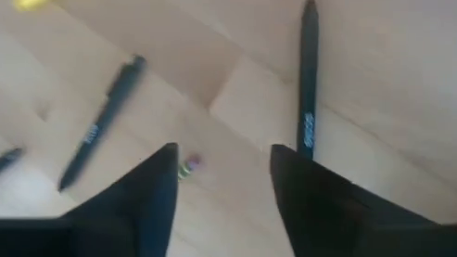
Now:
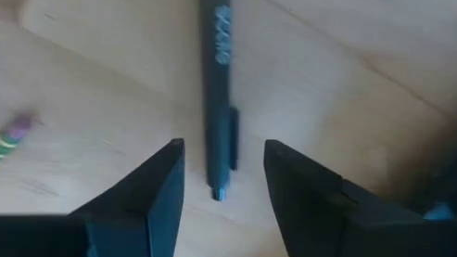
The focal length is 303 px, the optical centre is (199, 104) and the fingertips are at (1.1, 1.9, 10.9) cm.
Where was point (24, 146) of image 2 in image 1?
[194, 174]
